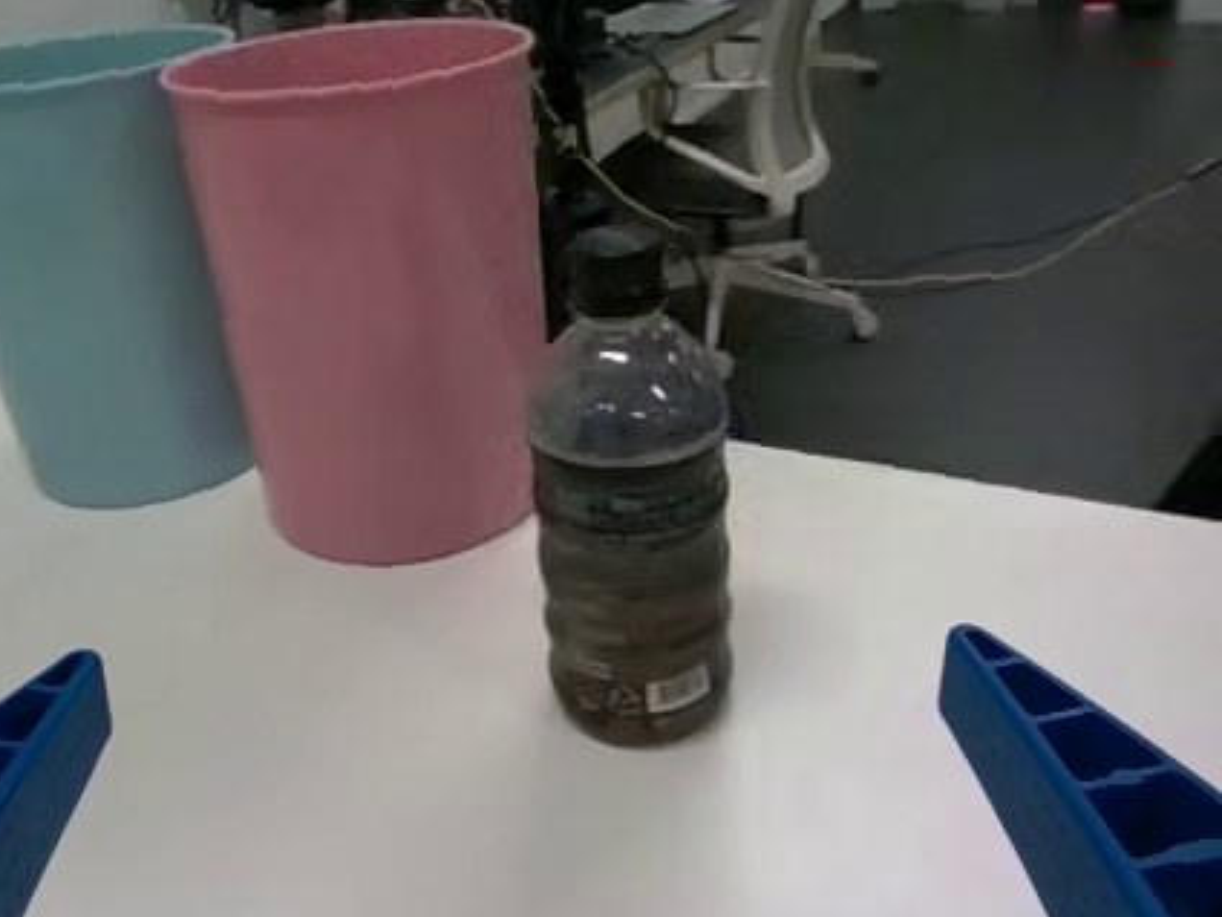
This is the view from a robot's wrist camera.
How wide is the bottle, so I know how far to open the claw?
6.5 cm
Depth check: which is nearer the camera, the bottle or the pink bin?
the bottle
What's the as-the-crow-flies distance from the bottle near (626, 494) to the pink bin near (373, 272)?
15.7 cm
